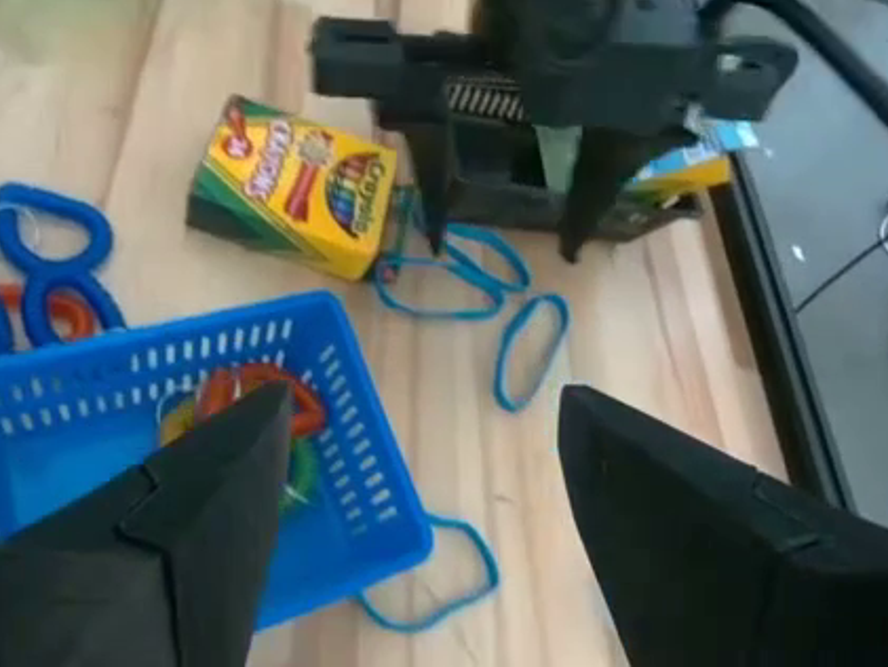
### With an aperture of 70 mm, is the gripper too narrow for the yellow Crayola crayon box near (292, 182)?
Yes.

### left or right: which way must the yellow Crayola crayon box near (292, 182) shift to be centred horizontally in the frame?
Right.

